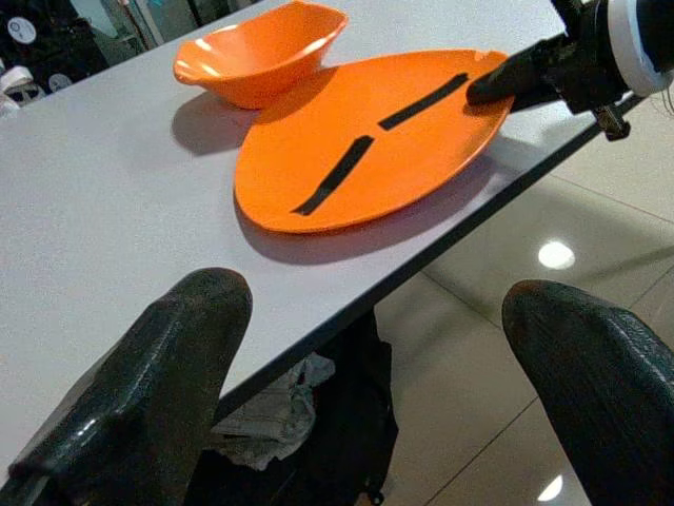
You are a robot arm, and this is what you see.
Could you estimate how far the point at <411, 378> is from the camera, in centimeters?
87.0 cm
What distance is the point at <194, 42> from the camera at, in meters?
0.460 m
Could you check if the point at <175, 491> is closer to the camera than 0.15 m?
yep
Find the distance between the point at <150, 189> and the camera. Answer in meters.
0.373 m
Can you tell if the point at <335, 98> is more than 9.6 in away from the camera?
yep
